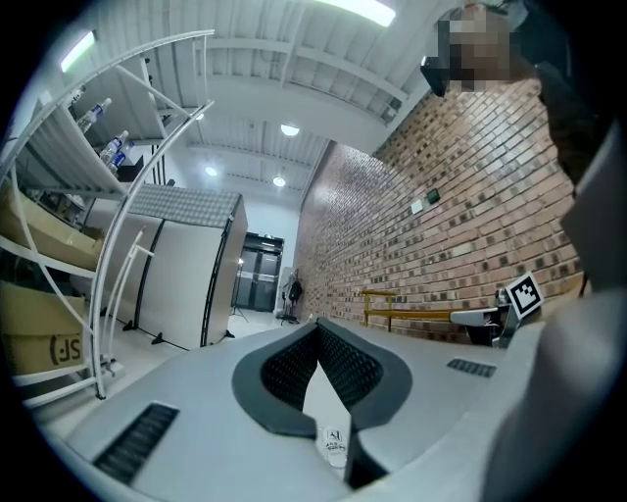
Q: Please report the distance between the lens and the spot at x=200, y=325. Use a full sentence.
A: The z-distance from the camera to the spot at x=200, y=325 is 1.11 meters.
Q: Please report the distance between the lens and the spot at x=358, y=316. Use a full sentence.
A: The z-distance from the camera to the spot at x=358, y=316 is 1.45 meters.
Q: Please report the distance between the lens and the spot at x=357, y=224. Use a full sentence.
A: The z-distance from the camera to the spot at x=357, y=224 is 1.85 meters.
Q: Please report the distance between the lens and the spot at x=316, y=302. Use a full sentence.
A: The z-distance from the camera to the spot at x=316, y=302 is 2.67 meters.
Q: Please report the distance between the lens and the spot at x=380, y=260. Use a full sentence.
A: The z-distance from the camera to the spot at x=380, y=260 is 1.31 meters.
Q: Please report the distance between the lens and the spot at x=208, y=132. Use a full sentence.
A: The z-distance from the camera to the spot at x=208, y=132 is 3.98 meters.
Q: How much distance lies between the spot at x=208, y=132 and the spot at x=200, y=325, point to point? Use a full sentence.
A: The actual distance between the spot at x=208, y=132 and the spot at x=200, y=325 is close to 6.51 meters.
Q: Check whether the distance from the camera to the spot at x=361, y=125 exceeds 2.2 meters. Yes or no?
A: no
